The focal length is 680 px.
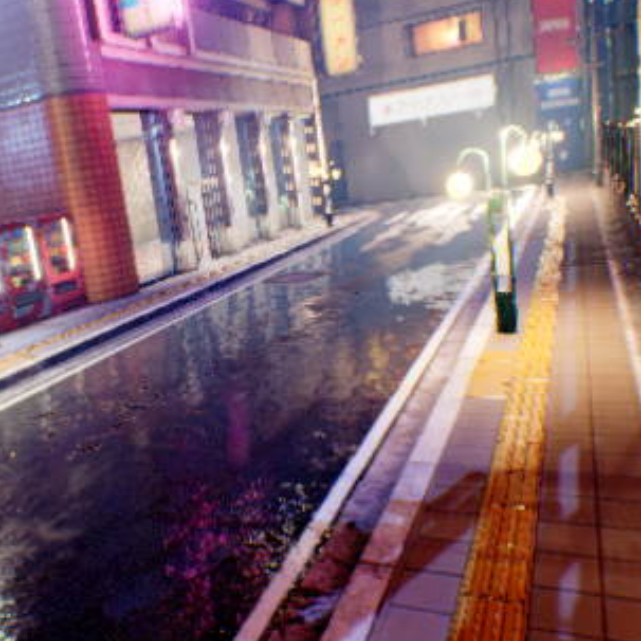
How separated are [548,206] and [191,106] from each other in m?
11.3

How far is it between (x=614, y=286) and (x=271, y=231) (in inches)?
552

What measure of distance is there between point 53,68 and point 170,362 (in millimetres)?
7745

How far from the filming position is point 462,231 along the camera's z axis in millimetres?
20395

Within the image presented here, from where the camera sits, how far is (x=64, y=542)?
5019 mm

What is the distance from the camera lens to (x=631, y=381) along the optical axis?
6.66 m

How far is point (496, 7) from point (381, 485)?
1316 inches

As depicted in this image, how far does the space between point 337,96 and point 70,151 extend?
25375mm

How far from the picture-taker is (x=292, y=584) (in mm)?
4324

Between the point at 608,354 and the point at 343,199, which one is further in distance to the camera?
the point at 343,199

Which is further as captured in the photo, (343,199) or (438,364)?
(343,199)

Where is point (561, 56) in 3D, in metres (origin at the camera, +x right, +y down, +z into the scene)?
(11.39, -12.91, 34.87)

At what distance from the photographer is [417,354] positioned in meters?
8.93

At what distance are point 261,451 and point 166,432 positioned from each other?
1.29 metres

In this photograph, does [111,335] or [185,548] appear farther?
[111,335]

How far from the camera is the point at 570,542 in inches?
166

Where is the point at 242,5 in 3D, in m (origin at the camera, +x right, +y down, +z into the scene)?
(-2.96, -11.45, 24.18)

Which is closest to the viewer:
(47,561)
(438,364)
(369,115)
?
(47,561)

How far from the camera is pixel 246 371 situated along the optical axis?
29.5 ft

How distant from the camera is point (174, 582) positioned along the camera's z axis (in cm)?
442

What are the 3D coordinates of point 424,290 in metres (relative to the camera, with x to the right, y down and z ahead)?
(1.79, -0.55, 12.78)

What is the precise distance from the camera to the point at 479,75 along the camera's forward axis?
34.9 m

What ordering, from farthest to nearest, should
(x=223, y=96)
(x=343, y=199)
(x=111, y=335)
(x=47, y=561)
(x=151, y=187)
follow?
(x=343, y=199) → (x=151, y=187) → (x=223, y=96) → (x=111, y=335) → (x=47, y=561)
